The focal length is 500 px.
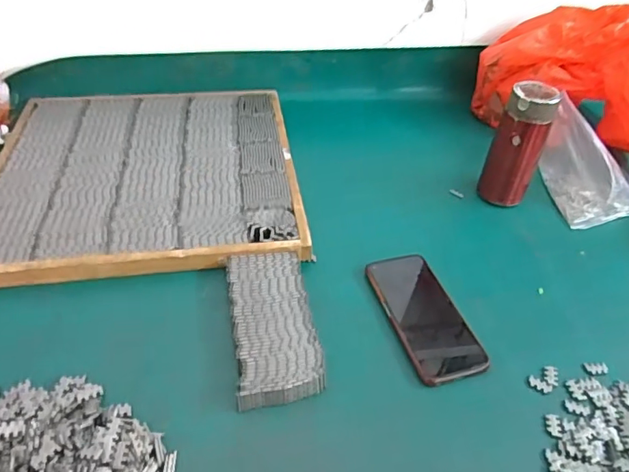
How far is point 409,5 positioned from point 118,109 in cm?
50.4

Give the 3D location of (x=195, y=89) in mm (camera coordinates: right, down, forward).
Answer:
(-198, -245, 844)

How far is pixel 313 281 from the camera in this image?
1.894 ft

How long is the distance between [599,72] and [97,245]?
29.27 inches

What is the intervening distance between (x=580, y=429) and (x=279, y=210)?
392 millimetres

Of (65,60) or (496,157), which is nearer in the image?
(496,157)

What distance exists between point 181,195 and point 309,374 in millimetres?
301

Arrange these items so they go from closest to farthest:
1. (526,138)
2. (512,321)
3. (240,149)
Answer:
(512,321), (526,138), (240,149)

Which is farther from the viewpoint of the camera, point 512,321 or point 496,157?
point 496,157

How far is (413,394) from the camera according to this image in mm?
482

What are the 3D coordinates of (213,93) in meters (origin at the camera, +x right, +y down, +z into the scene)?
(-0.169, -0.239, 0.847)

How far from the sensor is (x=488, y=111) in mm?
851

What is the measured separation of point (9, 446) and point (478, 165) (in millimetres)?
670

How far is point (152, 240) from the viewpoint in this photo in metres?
0.58

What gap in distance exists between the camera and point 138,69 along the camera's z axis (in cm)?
83.2

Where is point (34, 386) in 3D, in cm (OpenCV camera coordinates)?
(-25.5, 13.7, 45.9)

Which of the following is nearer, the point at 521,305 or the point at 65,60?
the point at 521,305

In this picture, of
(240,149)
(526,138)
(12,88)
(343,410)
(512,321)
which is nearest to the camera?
(343,410)

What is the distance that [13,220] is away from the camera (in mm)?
593

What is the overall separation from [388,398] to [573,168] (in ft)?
1.51

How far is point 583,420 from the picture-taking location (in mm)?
469

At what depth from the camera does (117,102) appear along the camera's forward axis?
80.4cm

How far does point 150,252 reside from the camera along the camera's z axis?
56.9 centimetres
